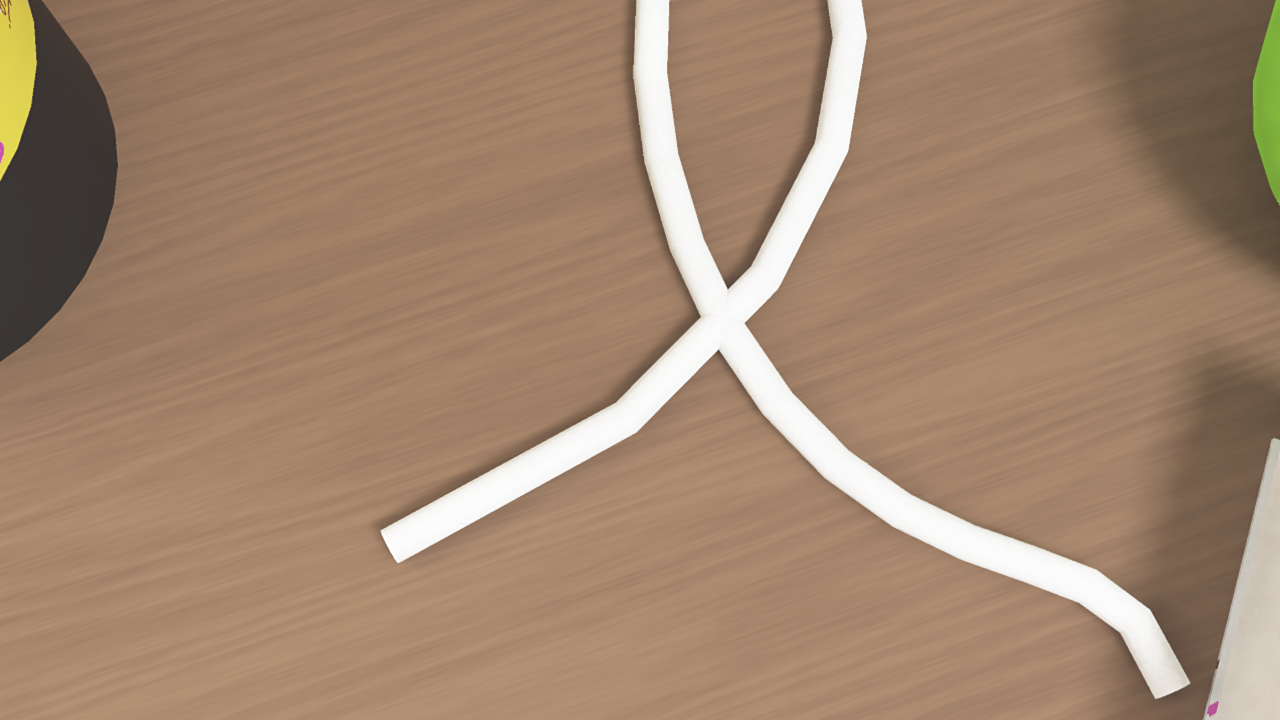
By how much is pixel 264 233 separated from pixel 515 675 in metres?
0.095

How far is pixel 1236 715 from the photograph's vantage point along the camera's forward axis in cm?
24.1

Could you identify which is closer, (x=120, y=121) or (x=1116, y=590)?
(x=1116, y=590)

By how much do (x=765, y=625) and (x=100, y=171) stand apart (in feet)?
0.478

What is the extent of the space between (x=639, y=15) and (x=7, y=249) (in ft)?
0.399

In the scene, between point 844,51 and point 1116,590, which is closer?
point 1116,590

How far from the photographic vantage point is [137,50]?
0.288 m

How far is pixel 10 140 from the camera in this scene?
0.772 ft

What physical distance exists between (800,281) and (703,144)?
3.3cm

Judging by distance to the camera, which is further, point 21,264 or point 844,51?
point 844,51

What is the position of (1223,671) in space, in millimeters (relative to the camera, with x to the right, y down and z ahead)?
(99, 53, 252)

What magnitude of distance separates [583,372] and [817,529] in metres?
0.051

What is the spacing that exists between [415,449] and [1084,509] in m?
0.119

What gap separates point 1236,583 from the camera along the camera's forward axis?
0.258 meters

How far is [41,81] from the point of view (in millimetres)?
245

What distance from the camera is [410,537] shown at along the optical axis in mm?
254

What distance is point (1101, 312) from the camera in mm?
272

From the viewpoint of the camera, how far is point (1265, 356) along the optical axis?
0.270 metres

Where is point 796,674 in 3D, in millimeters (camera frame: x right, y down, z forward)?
(27, 54, 253)

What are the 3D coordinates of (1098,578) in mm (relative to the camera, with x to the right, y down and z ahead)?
(78, 37, 252)

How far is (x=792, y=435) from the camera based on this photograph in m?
0.260
